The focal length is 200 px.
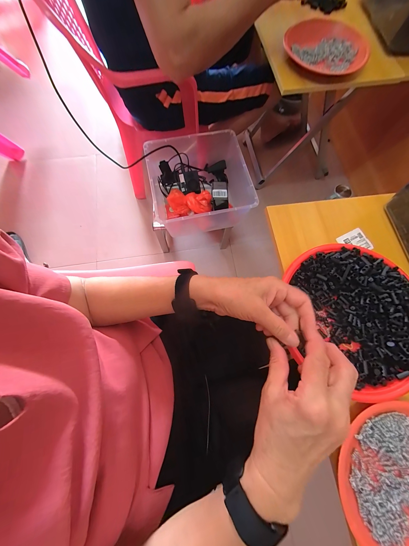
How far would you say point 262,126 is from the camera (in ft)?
3.549

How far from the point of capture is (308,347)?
21.0cm

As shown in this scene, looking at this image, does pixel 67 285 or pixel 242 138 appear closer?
pixel 67 285

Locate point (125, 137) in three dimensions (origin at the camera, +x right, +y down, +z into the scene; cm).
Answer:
(-29.2, -50.0, 74.5)

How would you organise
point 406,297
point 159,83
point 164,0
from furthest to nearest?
point 159,83 → point 164,0 → point 406,297

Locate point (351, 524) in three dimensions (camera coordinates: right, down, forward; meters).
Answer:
(0.184, 0.314, 0.252)

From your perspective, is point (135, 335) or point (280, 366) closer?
point (280, 366)

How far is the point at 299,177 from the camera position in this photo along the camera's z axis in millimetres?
1047

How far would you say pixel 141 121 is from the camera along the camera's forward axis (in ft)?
2.290

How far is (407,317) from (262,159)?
1137mm

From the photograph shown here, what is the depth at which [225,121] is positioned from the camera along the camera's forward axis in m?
0.754

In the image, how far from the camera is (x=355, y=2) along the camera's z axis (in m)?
0.704

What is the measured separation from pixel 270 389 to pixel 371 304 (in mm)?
241

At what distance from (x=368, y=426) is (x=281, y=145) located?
1.286 metres

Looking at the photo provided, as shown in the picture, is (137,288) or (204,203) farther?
(204,203)

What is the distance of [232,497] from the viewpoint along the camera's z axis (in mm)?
180

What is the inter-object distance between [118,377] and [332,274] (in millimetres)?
360

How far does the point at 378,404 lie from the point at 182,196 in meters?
0.661

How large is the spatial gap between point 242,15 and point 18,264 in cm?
57.9

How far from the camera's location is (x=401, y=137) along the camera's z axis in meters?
0.854

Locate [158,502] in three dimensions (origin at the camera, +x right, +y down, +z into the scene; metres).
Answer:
(-0.060, 0.297, 0.261)

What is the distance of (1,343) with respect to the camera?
0.177 meters

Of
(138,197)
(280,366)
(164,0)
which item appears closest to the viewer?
(280,366)
